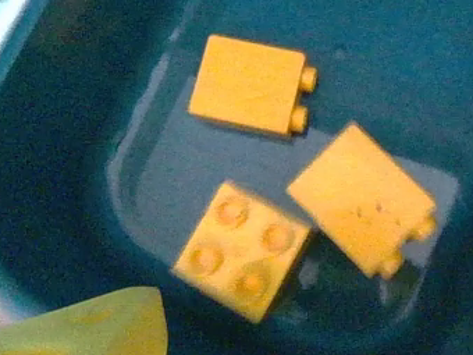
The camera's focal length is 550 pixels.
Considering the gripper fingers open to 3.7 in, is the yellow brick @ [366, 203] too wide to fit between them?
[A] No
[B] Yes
[A]
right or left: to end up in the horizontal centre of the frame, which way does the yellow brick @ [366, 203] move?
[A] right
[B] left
[B]
